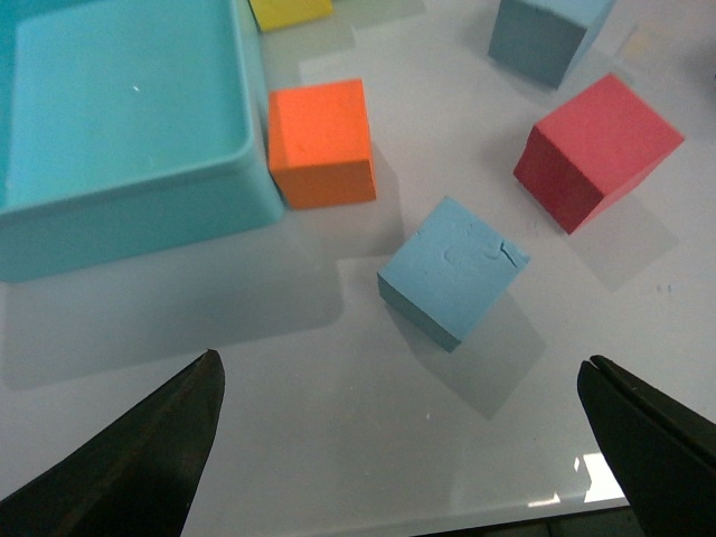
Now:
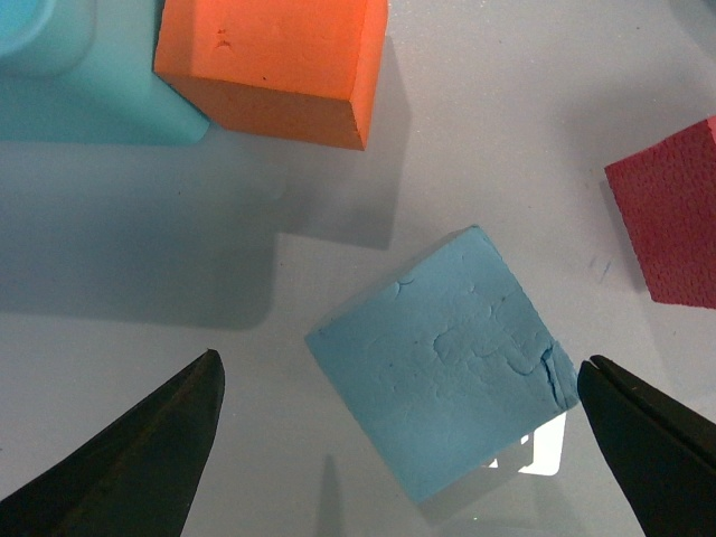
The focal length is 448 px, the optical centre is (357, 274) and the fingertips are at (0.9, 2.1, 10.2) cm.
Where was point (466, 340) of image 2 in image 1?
[460, 250]
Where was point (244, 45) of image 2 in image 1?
[310, 148]
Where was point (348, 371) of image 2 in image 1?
[405, 282]
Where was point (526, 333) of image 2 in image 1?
[488, 238]
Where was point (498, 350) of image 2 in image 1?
[477, 250]
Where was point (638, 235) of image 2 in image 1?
[543, 200]
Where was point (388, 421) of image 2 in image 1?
[433, 300]
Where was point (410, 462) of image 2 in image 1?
[451, 319]
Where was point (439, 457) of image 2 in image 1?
[465, 312]
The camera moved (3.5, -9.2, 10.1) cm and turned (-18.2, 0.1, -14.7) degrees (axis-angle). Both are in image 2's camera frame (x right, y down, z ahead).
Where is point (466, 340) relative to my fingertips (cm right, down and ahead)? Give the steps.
In image 1: (460, 250)
Lens distortion: small
Without the rotation = (460, 250) rotated by (18.2, -0.1, 14.7) degrees = (487, 131)
Shift in y = 131 - 340 = -209 px
Pixels from centre = 131 - 274 = -143 px
Depth = (focal length * move down - pixels from centre * move ahead) / shift = (448 * (-9.2) - (-143) * 10.1) / (-209) = (-4121.6 - (-1444.3)) / (-209) = -2677.3 / (-209) = 12.8 cm
Right of the camera = (x - centre x) * depth / focal length = (466 - 357) * 12.8 / 448 = 3.1 cm
Down from the camera = (y - centre y) * depth / focal length = (340 - 274) * 12.8 / 448 = 1.9 cm
From the fingertips = (right, down, depth) - fingertips = (3.1, 1.9, 12.8) - (0.9, 2.1, 10.2) = (2.2, -0.2, 2.6) cm
Is that point where the fingertips would close? no
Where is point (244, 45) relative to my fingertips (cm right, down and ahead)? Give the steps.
In image 1: (310, 148)
Lens distortion: small
Without the rotation = (310, 148) rotated by (18.2, -0.1, 14.7) degrees = (361, -35)
Shift in x = 361 - 244 = 117 px
Pixels from centre = 361 - 357 = 4 px
Depth = (focal length * move right - pixels from centre * move ahead) / shift = (448 * 3.5 - 4 * 10.1) / 117 = (1568 - 40.4) / 117 = 1527.6 / 117 = 13.1 cm
Right of the camera = (x - centre x) * depth / focal length = (244 - 357) * 13.1 / 448 = -3.3 cm
Down from the camera = (y - centre y) * depth / focal length = (45 - 274) * 13.1 / 448 = -6.7 cm
From the fingertips = (right, down, depth) - fingertips = (-3.3, -6.7, 13.1) - (0.9, 2.1, 10.2) = (-4.2, -8.8, 2.9) cm
Is that point where the fingertips would close? no
